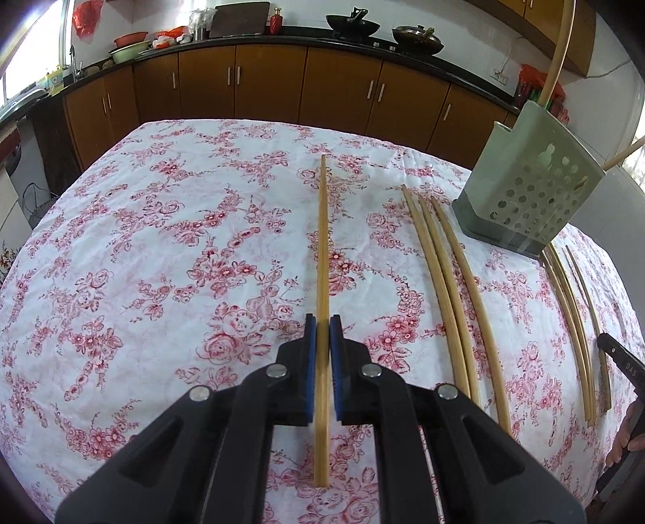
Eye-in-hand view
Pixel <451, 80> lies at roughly 899 mm from the camera.
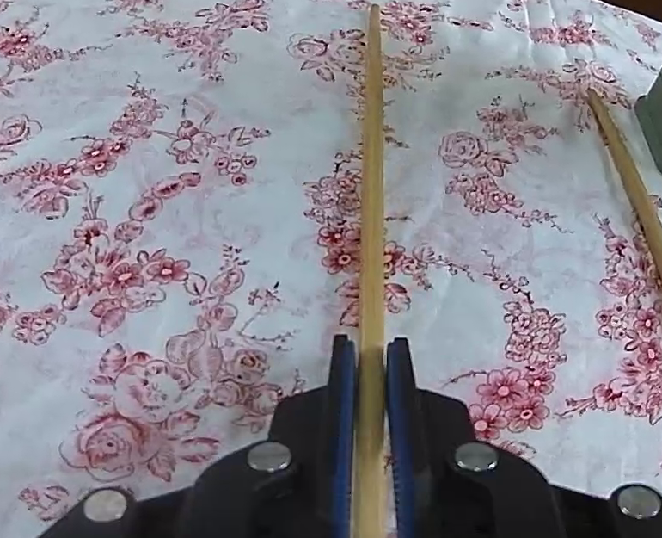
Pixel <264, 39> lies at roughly 211 mm from the camera.
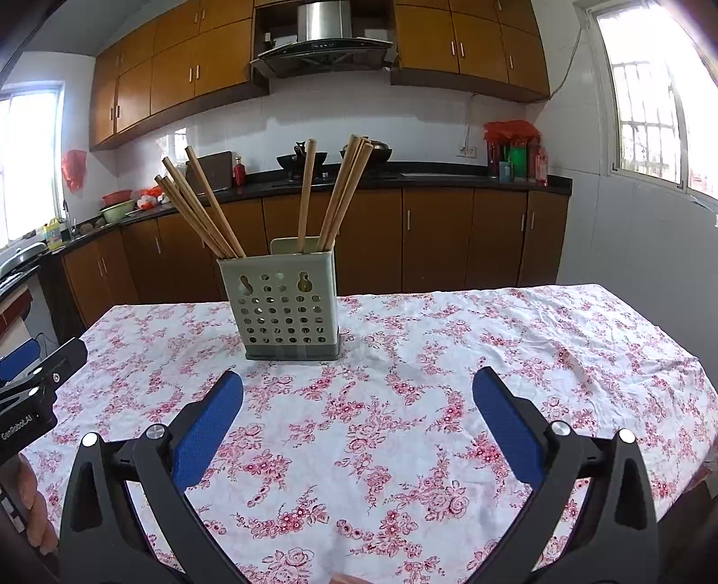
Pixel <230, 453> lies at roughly 213 mm from the camera.
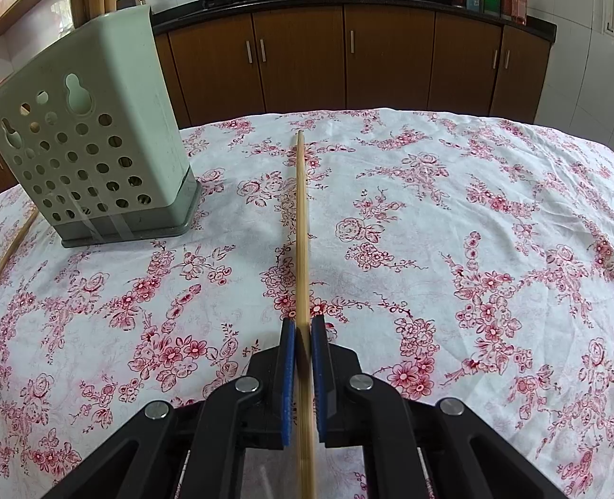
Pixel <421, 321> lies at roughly 130 mm from the camera.
